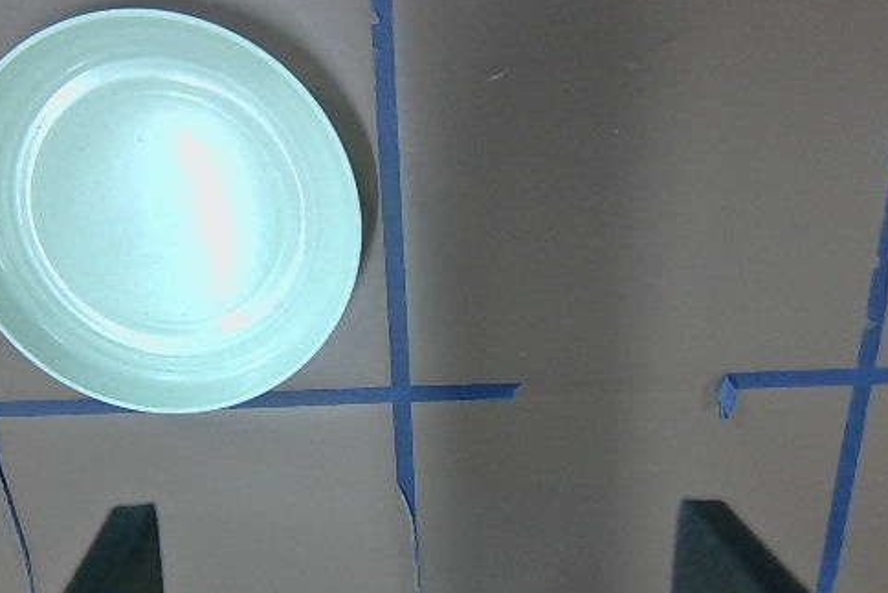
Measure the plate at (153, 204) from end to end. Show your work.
Actual span ~ 19.6 cm
Opposite edges: (2, 59), (306, 363)
Apparent span = sqrt((306 - 2)**2 + (363 - 59)**2) = 430 px
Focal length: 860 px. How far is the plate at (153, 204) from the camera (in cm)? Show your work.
Depth = focal length * actual span / apparent span = 860 * 19.6 / 430 = 39.2 cm
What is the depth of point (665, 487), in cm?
47.4
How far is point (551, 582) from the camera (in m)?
0.504
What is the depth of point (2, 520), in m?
0.510
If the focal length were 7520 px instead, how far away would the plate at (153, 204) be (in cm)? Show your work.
Depth = focal length * actual span / apparent span = 7520 * 19.6 / 430 = 342.8 cm
